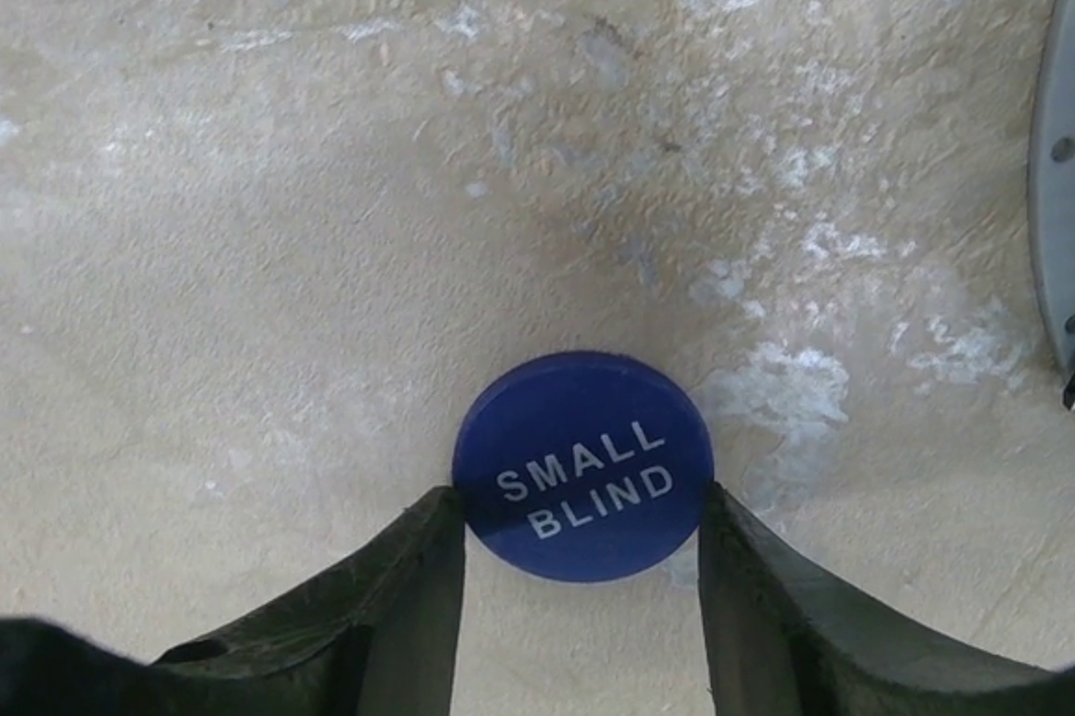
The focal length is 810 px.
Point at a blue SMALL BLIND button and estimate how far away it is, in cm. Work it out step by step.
Location: (583, 449)
Opposite edges: (452, 466), (713, 466)
Span in the image = 713 - 452 = 261 px
Real span: about 4.6 cm
Distance = focal length * real span / span in the image = 810 * 4.6 / 261 = 14.3 cm
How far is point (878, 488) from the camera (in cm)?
15.1
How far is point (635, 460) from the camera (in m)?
0.14
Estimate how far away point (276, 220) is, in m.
0.13
